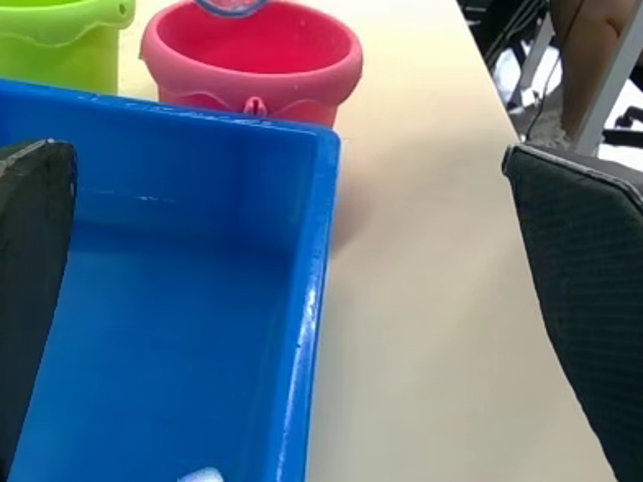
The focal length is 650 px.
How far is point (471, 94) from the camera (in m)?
0.484
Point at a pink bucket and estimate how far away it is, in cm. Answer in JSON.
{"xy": [287, 61], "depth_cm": 35.8}
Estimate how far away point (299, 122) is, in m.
0.296
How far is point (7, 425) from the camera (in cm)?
6.9
